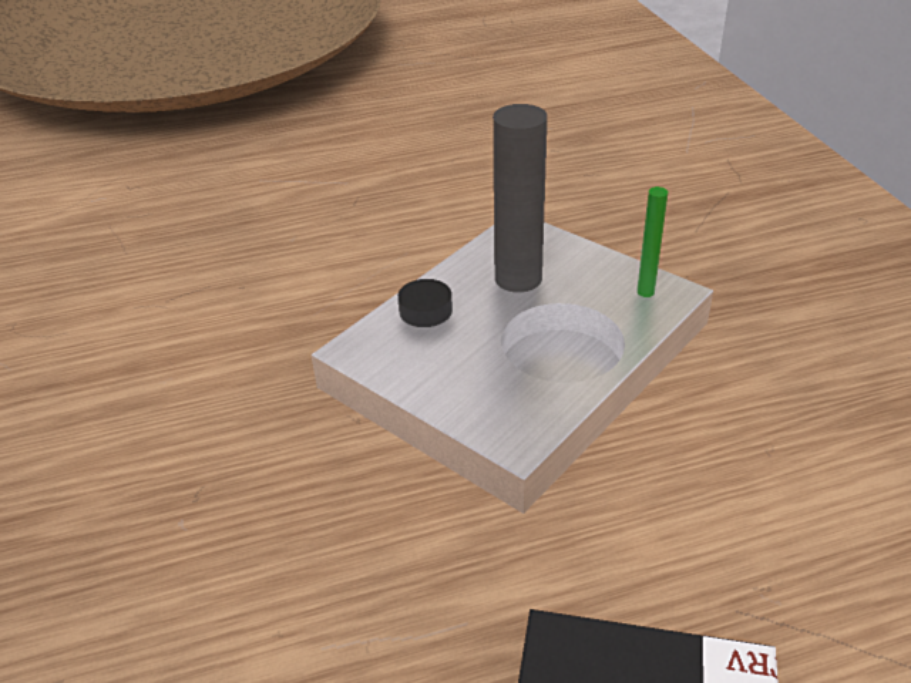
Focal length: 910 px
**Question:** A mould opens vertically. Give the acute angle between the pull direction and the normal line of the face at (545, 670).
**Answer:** approximately 0°

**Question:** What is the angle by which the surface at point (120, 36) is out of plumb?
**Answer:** approximately 90°

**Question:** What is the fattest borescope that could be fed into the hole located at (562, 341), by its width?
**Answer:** approximately 4.0 cm

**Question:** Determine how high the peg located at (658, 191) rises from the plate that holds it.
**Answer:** approximately 4.0 cm

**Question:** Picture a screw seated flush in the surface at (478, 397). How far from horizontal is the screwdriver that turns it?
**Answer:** approximately 90°

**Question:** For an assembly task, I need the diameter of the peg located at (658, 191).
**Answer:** approximately 0.6 cm

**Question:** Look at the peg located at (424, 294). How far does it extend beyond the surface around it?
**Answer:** approximately 0.7 cm

